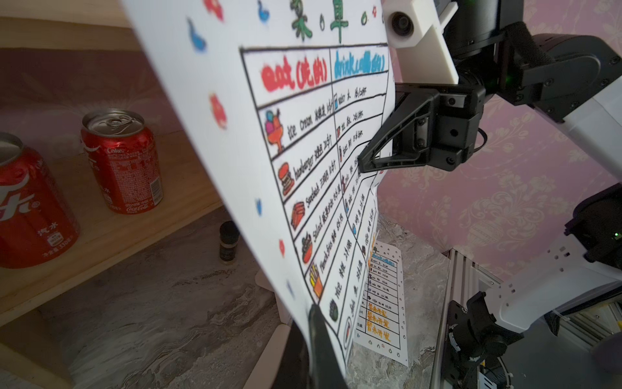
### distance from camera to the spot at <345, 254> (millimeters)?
145 millimeters

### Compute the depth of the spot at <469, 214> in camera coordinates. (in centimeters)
70.2 centimeters

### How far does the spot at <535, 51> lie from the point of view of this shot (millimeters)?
198 millimeters

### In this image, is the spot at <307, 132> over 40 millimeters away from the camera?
Yes

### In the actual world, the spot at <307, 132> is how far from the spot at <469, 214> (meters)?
0.802 meters

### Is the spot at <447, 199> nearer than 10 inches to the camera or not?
No

